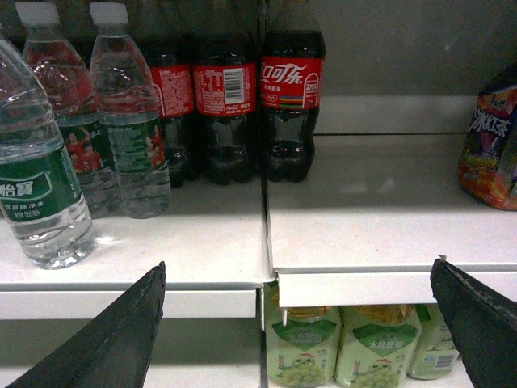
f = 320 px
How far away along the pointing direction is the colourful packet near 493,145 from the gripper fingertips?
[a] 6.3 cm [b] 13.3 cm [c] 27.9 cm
c
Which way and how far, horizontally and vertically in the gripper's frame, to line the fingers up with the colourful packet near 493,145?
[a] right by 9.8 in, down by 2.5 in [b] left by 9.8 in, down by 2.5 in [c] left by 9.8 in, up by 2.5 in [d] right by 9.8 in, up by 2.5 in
a
